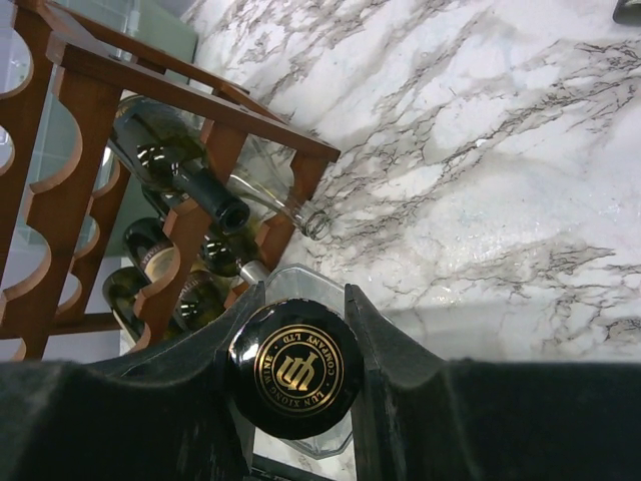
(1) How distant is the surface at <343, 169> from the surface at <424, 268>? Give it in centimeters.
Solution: 14.3 cm
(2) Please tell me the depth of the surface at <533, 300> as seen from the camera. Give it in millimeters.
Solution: 295 mm
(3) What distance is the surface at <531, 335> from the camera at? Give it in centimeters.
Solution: 29.4 cm
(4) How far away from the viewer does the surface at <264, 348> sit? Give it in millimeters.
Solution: 87 mm
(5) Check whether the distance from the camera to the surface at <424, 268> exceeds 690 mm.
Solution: no
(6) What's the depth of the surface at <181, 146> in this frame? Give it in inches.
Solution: 13.7 in
